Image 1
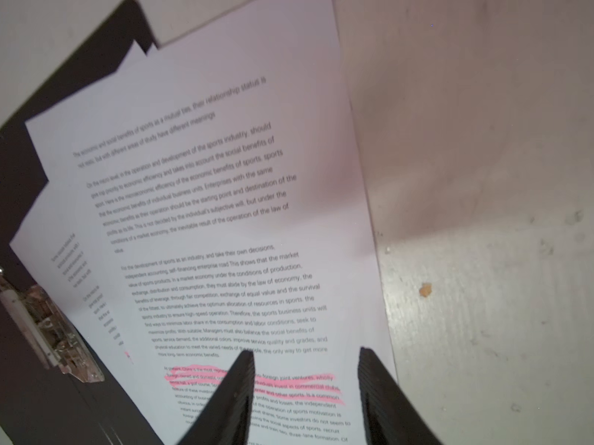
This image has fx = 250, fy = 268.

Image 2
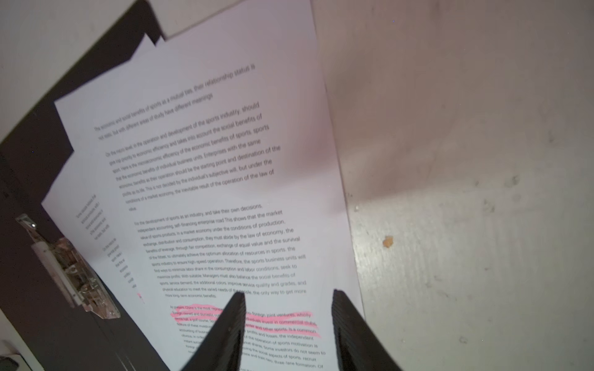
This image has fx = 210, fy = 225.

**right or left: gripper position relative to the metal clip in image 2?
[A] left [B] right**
B

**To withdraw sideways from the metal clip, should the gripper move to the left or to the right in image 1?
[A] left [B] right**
B

